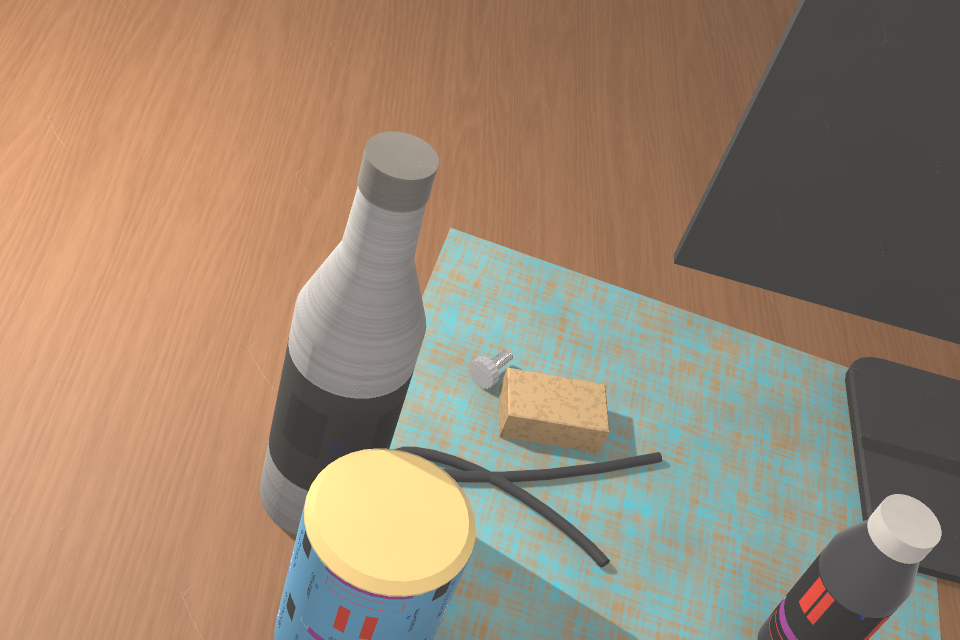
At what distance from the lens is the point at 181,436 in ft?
2.076

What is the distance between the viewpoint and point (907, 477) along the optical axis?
733 mm

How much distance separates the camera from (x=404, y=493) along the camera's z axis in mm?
506

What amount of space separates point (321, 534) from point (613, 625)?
0.204m

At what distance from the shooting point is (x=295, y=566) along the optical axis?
0.508 meters

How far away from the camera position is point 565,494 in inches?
26.36

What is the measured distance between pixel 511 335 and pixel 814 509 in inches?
8.36

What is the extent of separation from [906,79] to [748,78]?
0.493 m

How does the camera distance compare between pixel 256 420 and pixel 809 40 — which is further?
pixel 256 420

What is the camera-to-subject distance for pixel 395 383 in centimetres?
53.4

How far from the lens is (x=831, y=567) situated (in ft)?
1.866

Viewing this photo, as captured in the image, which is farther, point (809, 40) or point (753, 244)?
point (753, 244)

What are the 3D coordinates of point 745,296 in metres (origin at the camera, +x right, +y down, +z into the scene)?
(0.188, -0.017, 0.833)

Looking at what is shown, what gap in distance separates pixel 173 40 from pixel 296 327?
435mm

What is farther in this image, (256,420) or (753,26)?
(753,26)

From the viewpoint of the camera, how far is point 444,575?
48.5 centimetres

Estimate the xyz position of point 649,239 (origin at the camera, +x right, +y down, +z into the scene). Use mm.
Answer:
(122, -58, 851)
